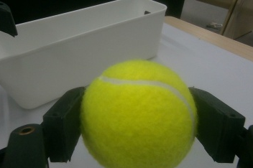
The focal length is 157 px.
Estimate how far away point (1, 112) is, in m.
0.24
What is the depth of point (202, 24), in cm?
200.5
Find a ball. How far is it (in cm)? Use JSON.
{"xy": [138, 115], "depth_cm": 5.9}
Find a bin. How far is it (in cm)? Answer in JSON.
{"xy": [70, 54], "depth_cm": 21.3}
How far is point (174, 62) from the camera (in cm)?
30.4
